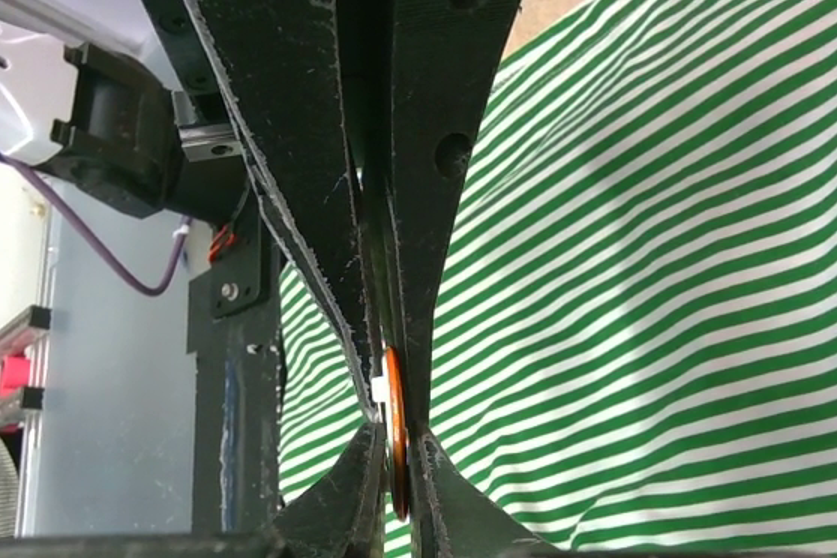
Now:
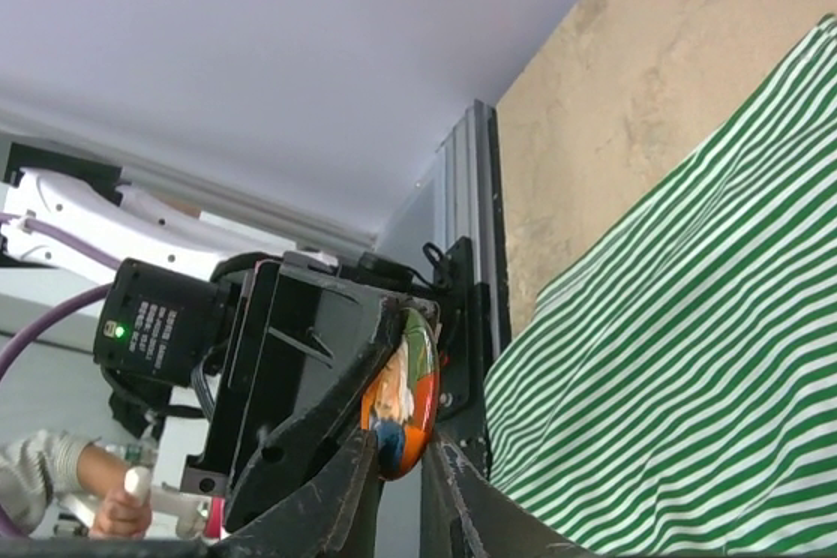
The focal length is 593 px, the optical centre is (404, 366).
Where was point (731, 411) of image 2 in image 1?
[599, 367]
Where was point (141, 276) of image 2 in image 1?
moved
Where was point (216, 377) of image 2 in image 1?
out of view
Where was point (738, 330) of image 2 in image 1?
[621, 266]
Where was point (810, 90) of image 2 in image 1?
out of view
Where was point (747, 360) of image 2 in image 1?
[628, 308]
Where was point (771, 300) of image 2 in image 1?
[670, 234]
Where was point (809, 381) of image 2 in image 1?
[710, 353]
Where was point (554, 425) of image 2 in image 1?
hidden
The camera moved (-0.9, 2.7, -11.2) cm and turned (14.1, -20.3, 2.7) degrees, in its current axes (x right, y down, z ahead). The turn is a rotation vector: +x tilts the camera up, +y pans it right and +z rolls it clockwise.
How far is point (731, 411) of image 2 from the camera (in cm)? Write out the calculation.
In image 1: (599, 367)
Lens distortion: small
With the camera's turn undone = (599, 367) rotated by (-14.1, 20.3, -2.7) degrees = (893, 517)
Parallax in x = 893 - 731 = 162 px
Pixels from centre = 893 - 404 = 489 px
Depth = (focal length * move right - pixels from centre * move ahead) / parallax = (593 * (-0.9) - 489 * (-11.2)) / 162 = (-533.7 - (-5476.8)) / 162 = 4943.1 / 162 = 30.5 cm
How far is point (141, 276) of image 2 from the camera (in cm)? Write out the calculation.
In image 1: it moved, so can't triangulate
Estimated depth ~ 28.7 cm
